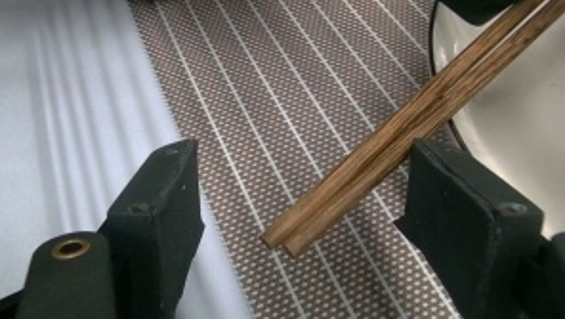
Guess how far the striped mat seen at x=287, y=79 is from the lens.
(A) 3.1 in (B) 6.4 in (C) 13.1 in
(B) 6.4 in
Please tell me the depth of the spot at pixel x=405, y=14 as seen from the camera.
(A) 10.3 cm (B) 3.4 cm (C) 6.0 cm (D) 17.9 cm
(D) 17.9 cm
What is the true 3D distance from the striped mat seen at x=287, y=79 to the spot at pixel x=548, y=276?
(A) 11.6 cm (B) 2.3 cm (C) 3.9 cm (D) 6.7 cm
(A) 11.6 cm
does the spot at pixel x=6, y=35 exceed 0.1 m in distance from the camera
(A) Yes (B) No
(A) Yes
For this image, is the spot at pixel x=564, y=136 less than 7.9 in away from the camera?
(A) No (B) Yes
(B) Yes
